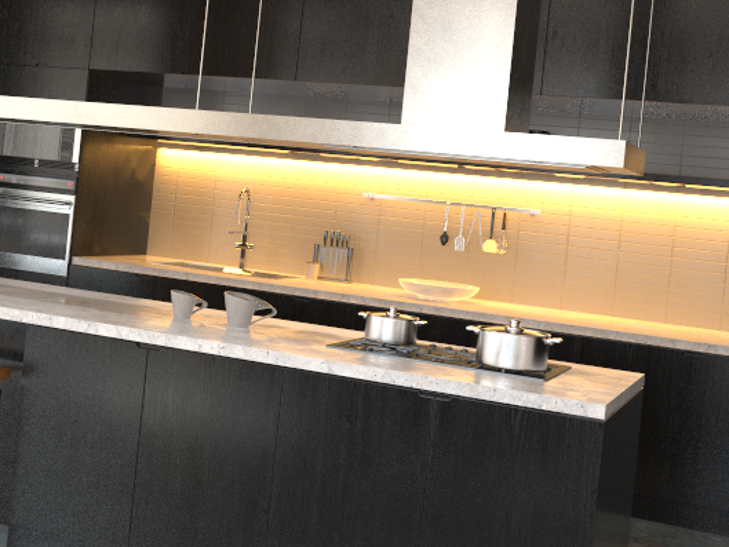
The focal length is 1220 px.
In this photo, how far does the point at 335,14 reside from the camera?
7.13 m

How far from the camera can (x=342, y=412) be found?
4235mm

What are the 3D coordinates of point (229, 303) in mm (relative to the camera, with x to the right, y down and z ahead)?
(-540, 122, 4883)

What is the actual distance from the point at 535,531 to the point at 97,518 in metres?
1.62

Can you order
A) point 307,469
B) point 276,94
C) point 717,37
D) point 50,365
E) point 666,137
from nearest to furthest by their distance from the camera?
1. point 307,469
2. point 50,365
3. point 717,37
4. point 666,137
5. point 276,94

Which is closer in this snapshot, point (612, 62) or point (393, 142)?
point (393, 142)

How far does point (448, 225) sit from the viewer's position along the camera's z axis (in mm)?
7992

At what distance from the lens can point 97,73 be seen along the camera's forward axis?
25.6 feet

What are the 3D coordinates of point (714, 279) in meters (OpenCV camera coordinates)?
(2.04, 0.02, 7.48)

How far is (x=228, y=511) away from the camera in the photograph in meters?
4.39

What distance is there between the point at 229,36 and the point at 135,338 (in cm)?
332

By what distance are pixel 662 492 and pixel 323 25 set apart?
317 centimetres

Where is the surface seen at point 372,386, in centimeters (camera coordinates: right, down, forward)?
(2, 38, 420)

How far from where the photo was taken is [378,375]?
4193mm

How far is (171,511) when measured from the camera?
176 inches

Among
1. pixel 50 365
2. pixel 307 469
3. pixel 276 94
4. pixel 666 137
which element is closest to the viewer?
pixel 307 469

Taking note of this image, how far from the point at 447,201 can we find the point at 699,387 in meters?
2.11

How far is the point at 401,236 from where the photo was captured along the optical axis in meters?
8.09

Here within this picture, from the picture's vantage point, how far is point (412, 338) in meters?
4.80

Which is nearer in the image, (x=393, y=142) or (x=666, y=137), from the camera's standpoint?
(x=393, y=142)

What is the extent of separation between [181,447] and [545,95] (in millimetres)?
3274

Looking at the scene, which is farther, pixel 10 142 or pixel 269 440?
pixel 10 142

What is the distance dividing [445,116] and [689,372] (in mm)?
2766
